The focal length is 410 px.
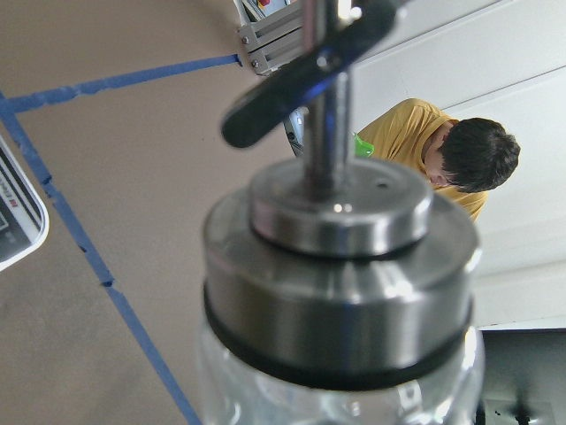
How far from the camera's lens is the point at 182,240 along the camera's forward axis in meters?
0.355

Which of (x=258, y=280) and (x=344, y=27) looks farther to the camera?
(x=258, y=280)

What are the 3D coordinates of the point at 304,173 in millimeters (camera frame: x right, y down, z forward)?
(11, -21, 222)

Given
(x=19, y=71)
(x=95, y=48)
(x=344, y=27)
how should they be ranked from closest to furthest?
(x=344, y=27)
(x=19, y=71)
(x=95, y=48)

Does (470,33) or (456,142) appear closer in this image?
(456,142)

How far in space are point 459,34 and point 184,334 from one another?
2274mm

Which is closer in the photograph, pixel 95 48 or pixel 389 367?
pixel 389 367

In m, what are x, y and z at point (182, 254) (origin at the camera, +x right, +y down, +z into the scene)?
(-0.087, 0.037, 0.350)

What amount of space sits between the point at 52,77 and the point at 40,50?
20 mm

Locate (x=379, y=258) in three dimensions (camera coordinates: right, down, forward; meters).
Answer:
(0.047, 0.024, 0.201)

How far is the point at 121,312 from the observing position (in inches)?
11.03

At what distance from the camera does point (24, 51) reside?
268 mm

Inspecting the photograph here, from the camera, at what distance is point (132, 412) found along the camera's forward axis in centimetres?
26.7

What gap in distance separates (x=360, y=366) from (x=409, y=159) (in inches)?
48.18

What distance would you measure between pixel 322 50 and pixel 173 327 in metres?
0.241

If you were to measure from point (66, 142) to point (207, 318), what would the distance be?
0.159 metres

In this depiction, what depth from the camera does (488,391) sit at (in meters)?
0.862

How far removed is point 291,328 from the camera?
0.182 meters

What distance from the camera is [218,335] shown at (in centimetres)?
21.4

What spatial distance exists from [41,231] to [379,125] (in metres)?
1.230

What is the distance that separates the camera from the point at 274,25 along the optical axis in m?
0.534

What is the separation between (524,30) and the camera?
2008 mm

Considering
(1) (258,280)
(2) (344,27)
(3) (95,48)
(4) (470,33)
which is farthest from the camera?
(4) (470,33)
